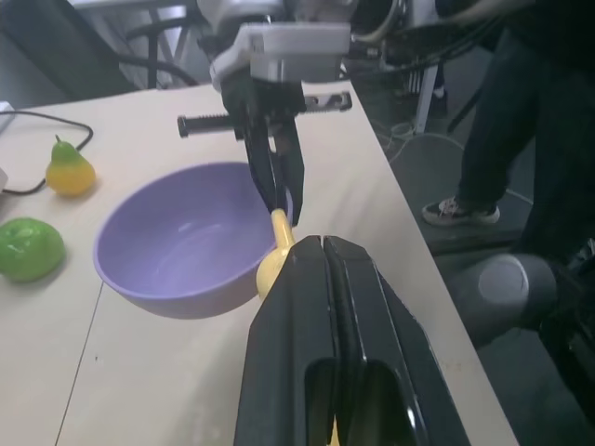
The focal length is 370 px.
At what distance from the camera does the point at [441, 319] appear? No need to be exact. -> ~0.36m.
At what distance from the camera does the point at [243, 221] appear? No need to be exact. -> ~0.25m.
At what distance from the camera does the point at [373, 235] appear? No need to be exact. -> ~0.43m.
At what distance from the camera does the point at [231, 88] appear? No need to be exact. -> ~0.24m.
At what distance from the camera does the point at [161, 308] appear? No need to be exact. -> ~0.20m.
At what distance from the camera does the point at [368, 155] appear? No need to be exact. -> ~0.54m.
